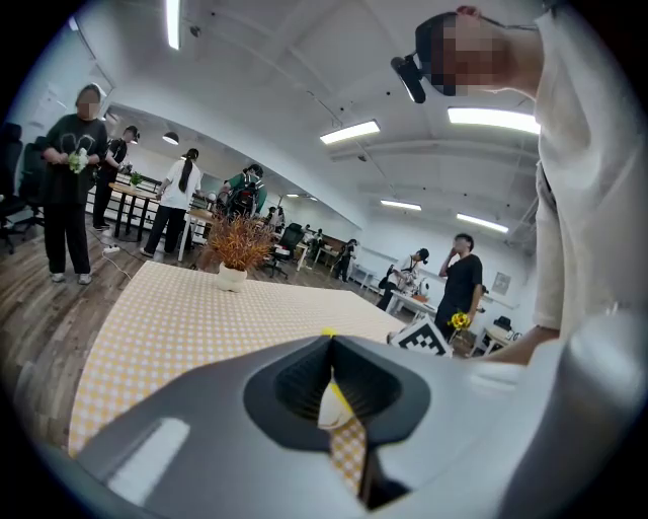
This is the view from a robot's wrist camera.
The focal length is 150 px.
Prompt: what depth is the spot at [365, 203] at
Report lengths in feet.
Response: Roughly 17.5 ft.

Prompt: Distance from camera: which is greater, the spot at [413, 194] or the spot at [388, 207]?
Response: The spot at [388, 207].

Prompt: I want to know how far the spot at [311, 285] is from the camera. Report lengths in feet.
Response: Roughly 11.0 ft.

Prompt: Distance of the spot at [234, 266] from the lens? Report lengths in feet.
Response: Roughly 1.5 ft.

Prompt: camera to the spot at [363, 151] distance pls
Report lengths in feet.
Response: Roughly 8.2 ft.

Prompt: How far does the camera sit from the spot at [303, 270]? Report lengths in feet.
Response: Roughly 14.2 ft.

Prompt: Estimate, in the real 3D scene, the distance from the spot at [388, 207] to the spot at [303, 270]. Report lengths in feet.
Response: Roughly 11.7 ft.

